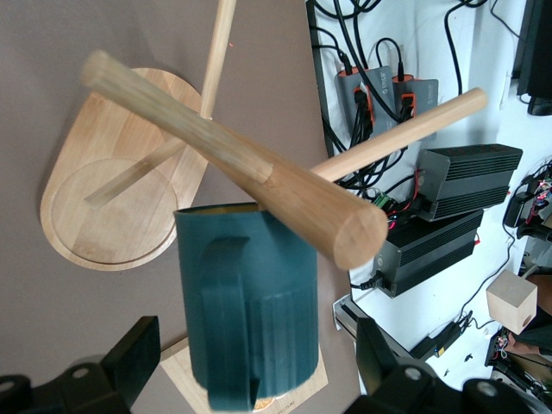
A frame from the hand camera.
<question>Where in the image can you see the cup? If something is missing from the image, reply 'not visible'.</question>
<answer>(250,301)</answer>
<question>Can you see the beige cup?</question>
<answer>no</answer>
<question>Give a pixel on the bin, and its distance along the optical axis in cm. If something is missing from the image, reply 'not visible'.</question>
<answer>not visible</answer>
